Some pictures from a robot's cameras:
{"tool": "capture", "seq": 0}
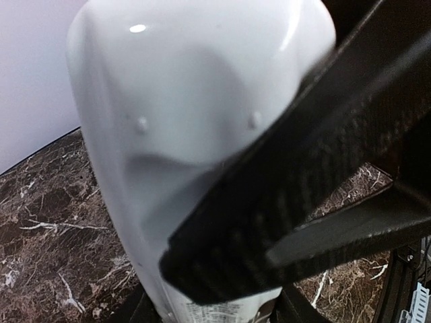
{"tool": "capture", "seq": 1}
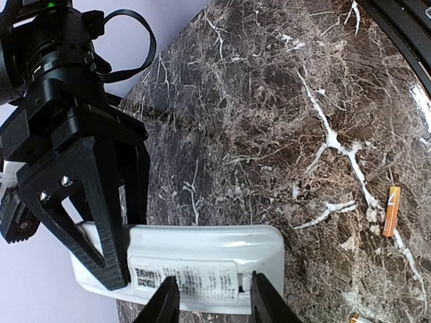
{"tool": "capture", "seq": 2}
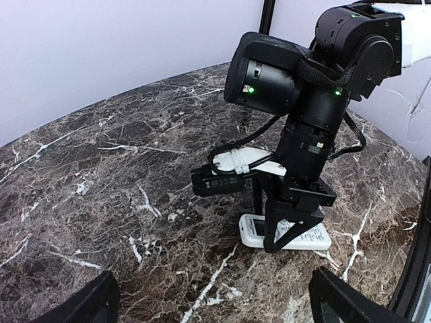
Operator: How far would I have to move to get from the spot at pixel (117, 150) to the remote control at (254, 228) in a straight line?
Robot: Around 10.9 inches.
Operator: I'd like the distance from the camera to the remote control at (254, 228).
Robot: Close to 10.7 inches.
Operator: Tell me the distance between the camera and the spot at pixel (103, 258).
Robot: It's roughly 10.4 inches from the lens.
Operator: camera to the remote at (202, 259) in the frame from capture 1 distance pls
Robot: Its depth is about 3.9 inches.
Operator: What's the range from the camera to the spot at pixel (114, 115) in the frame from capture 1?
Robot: It's 5.1 inches away.
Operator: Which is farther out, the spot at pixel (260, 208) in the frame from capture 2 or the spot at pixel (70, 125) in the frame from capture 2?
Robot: The spot at pixel (70, 125) in the frame from capture 2 is the more distant one.
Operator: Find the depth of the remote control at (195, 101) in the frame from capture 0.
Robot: I'd estimate 1.4 inches.
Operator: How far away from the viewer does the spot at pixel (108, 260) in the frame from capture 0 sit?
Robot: Its depth is about 11.4 inches.
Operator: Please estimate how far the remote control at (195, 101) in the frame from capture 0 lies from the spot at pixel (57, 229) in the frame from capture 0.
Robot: About 15.1 inches apart.
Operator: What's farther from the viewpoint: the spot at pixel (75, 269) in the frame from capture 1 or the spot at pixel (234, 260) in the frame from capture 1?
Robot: The spot at pixel (75, 269) in the frame from capture 1 lies farther out.
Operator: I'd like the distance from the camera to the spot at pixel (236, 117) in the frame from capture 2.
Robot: 19.8 inches.
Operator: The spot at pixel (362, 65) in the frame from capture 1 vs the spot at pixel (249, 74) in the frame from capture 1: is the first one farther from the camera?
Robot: no
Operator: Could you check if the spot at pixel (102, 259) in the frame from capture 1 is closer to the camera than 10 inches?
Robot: yes
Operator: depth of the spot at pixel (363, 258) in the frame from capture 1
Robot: Close to 6.5 inches.
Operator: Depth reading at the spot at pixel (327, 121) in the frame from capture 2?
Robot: The camera is 7.7 inches from the spot at pixel (327, 121) in the frame from capture 2.
